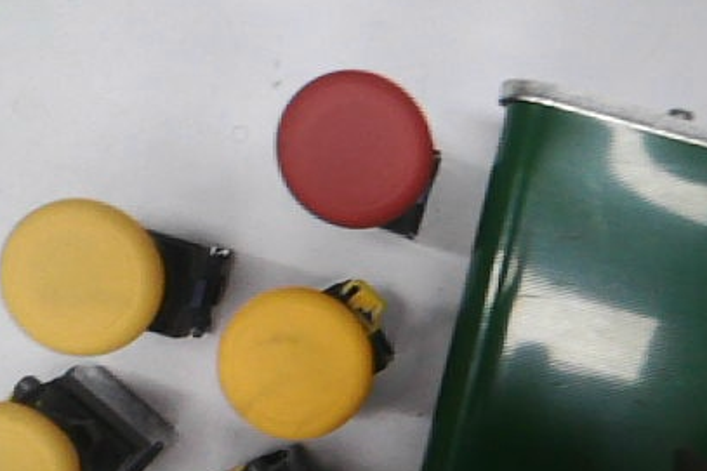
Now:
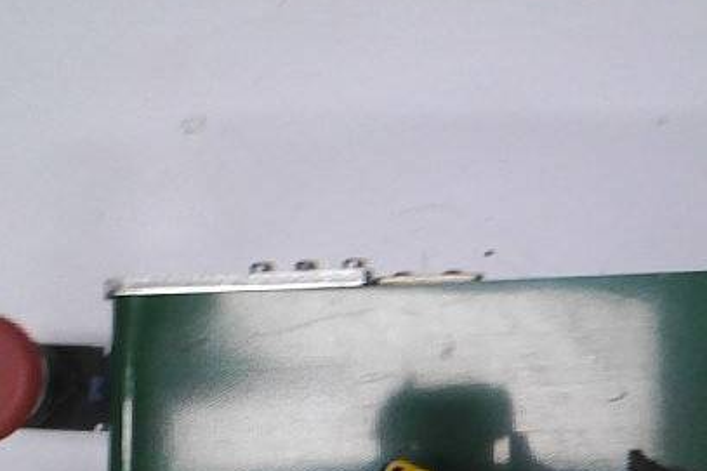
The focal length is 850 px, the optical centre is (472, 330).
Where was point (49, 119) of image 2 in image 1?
out of view
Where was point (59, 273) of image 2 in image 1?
[383, 42]
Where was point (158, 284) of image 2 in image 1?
[585, 102]
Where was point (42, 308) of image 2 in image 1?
hidden
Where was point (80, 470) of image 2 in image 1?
[352, 268]
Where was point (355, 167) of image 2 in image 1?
out of view
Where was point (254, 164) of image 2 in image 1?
out of view
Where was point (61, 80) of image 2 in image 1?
out of view
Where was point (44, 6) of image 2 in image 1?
out of view
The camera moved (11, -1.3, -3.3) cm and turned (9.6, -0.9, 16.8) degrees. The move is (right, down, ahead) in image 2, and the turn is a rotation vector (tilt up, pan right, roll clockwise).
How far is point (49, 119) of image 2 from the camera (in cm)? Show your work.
Match in image 1: out of view, so can't triangulate
Estimated depth ~ 32.3 cm
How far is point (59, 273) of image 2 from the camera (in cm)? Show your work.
Match in image 1: (383, 42)
Lens distortion: small
Without the rotation = (383, 42) rotated by (-9.6, 0.9, -16.8) degrees = (343, 226)
Disparity in x = 343 - 59 = 284 px
Pixels from centre = 343 - 472 = -129 px
Depth = (focal length * move right - pixels from centre * move ahead) / disparity = (850 * 11 - (-129) * (-3.3)) / 284 = (9350 - 425.7) / 284 = 8924.3 / 284 = 31.4 cm
